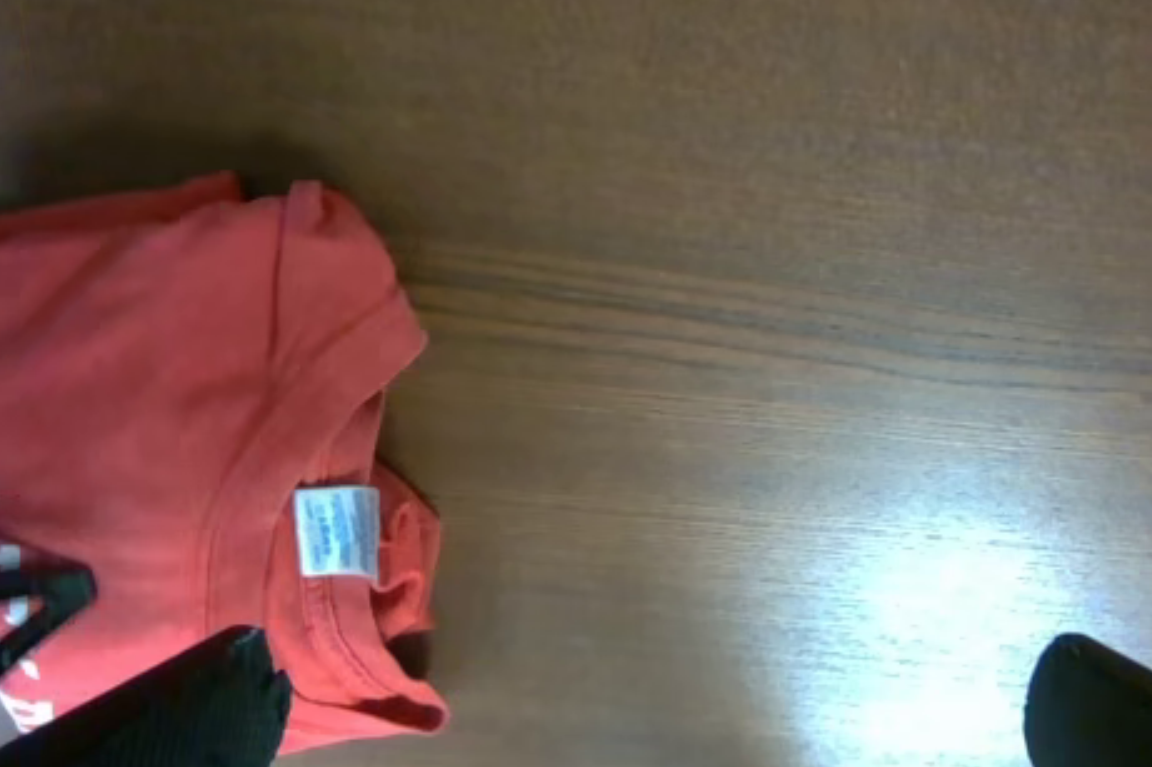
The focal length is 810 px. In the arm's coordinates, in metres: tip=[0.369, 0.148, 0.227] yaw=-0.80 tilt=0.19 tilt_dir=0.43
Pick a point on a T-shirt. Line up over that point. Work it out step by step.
T-shirt: pixel (136, 346)
Going straight down, the gripper lands at: (616, 321)
Error right in the image: about -0.168 m
Error up in the image: about -0.002 m
Image right, in the arm's axes = (cos(yaw), sin(yaw)) = (cos(-0.80), sin(-0.80)) = (0.697, -0.717)
Image up, in the arm's axes = (-sin(yaw), cos(yaw)) = (0.717, 0.697)
Move = error right * image right + error up * image up = -0.168 * (0.697, -0.717) + (-0.002) * (0.717, 0.697) = (-0.119, 0.119) m
Target = tip + move = (0.369, 0.148) + (-0.119, 0.119) = (0.250, 0.267) m
Length of the move = sqrt((-0.119)^2 + 0.119^2) = 0.168 m
Already lined up (within 0.02 m)? 0.168 >= 0.02, so no
